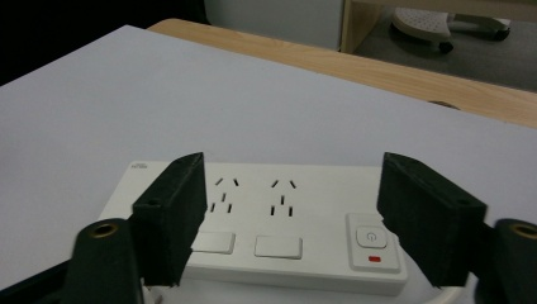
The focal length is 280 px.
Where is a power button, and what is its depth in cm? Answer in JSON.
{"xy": [371, 240], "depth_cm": 17.0}
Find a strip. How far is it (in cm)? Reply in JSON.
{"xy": [279, 222], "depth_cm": 18.6}
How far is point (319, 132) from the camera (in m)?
0.28
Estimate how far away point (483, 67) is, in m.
1.34
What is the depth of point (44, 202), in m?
0.25
